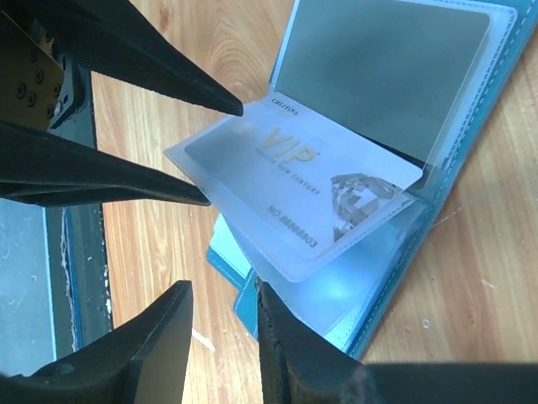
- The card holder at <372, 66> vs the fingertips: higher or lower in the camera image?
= Higher.
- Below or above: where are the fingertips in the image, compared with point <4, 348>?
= Above.
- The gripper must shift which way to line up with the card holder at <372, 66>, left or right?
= right
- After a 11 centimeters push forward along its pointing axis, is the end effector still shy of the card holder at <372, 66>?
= Nope.
